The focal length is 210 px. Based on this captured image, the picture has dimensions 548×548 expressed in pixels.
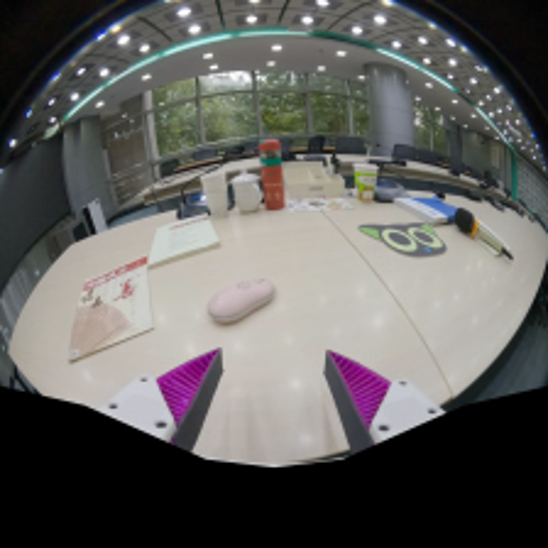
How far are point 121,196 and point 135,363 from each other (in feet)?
18.958

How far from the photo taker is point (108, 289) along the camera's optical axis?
377 millimetres

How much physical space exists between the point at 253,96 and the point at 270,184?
5185 millimetres

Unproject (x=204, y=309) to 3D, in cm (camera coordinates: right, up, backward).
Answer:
(-10.9, -5.6, -31.7)

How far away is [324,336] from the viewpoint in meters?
0.259

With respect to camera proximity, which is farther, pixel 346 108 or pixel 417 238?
pixel 346 108

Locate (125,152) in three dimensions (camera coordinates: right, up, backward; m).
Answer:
(-3.622, 2.938, -3.585)

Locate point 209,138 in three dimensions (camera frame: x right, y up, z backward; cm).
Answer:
(-157.0, 325.3, -423.3)

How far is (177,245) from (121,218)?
5.049m

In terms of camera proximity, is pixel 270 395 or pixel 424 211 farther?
pixel 424 211

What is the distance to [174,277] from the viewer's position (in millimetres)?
395

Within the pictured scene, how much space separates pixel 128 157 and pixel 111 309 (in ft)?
18.008

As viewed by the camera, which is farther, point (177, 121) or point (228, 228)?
point (177, 121)

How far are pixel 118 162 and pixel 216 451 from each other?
233.41 inches

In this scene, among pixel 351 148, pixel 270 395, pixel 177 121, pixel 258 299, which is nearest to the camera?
pixel 270 395

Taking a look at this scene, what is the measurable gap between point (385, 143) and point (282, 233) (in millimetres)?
4301

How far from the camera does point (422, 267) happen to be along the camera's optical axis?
1.153ft

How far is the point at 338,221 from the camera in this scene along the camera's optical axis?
0.544 metres

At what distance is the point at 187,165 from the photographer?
3.082m

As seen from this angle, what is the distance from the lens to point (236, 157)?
2586mm

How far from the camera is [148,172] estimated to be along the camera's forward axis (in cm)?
407.7

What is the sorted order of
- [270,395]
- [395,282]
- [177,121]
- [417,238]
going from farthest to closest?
[177,121] → [417,238] → [395,282] → [270,395]

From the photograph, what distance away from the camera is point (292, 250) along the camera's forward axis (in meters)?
0.437
